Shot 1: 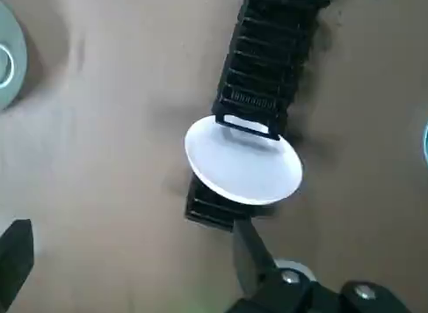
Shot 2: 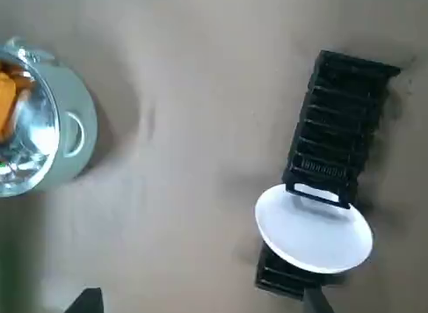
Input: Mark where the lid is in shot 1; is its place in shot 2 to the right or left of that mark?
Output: right
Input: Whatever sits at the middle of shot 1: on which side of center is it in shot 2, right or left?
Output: right
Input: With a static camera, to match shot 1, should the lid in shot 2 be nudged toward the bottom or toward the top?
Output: toward the top
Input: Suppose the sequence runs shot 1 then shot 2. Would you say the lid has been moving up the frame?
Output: no
